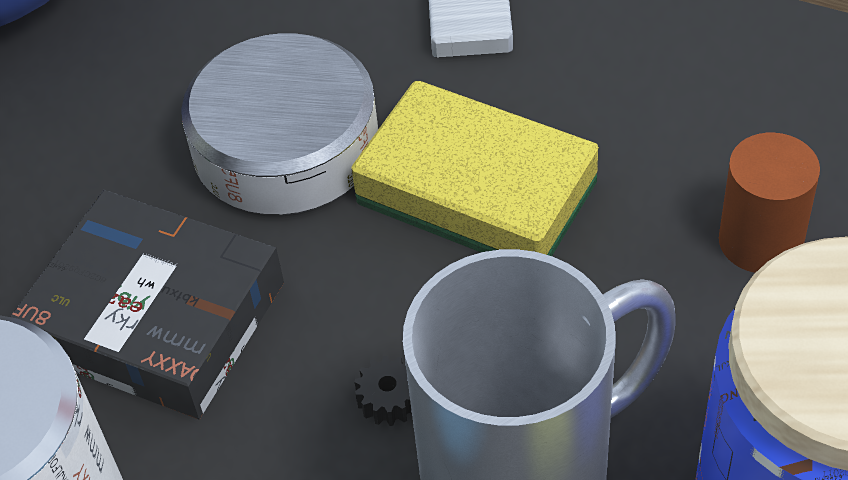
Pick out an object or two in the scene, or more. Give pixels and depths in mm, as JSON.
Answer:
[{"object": "cylinder", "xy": [767, 198], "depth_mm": 603}, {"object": "mug", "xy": [523, 365], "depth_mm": 569}]

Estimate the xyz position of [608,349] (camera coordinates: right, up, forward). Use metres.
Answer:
(0.059, -0.035, 0.492)

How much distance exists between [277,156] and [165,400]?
0.114 meters

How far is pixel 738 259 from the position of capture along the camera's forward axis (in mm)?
640

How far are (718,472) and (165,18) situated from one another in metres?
0.386

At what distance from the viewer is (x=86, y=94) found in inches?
28.68

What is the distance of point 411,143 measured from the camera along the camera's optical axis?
663mm

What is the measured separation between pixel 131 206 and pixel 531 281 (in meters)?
0.205

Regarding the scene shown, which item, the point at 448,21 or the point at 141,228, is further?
the point at 448,21

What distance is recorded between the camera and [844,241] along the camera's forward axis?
1.602 feet

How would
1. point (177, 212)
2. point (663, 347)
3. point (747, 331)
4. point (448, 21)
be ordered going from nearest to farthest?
point (747, 331) → point (663, 347) → point (177, 212) → point (448, 21)

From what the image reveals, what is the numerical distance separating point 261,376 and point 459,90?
175 millimetres

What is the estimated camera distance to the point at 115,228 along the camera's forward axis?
2.109 feet

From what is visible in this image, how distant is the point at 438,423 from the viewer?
494 millimetres

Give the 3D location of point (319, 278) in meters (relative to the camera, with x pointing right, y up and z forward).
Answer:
(-0.044, -0.016, 0.653)

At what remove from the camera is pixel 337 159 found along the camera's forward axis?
656mm

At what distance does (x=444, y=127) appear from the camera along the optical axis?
0.667 meters

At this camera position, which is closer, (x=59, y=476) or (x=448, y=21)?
(x=59, y=476)
